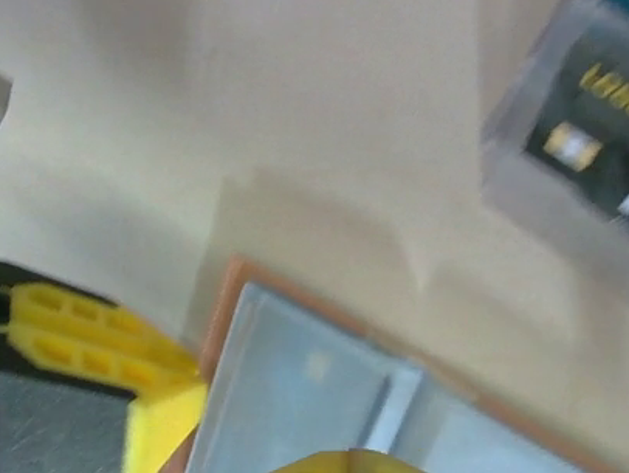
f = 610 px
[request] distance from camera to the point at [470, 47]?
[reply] 18.0 cm
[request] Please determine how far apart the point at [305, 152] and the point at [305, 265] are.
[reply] 3.9 cm
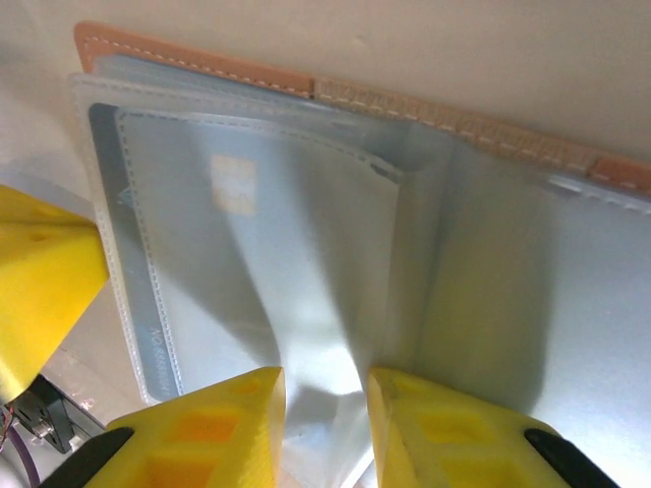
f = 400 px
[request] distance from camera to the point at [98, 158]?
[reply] 9.0 cm
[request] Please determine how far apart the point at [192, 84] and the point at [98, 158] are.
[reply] 3.2 cm
